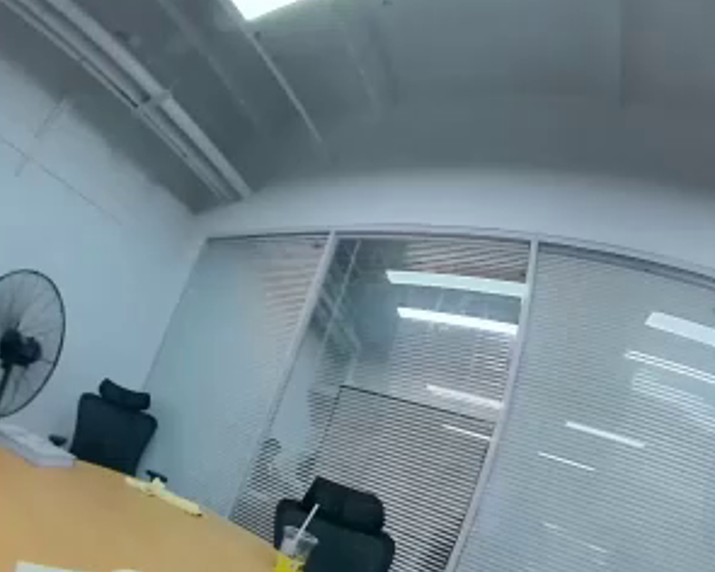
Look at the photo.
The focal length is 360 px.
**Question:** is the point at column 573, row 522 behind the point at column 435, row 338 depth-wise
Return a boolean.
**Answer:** false

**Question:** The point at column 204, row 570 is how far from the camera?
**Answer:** The camera is 54 cm from the point at column 204, row 570.

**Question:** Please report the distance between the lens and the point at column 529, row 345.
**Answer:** Approximately 164 cm.

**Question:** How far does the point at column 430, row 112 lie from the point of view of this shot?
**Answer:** 270 cm, roughly.

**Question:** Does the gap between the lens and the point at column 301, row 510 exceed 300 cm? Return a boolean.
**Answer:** false

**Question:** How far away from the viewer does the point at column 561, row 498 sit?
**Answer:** Looks like 126 cm.

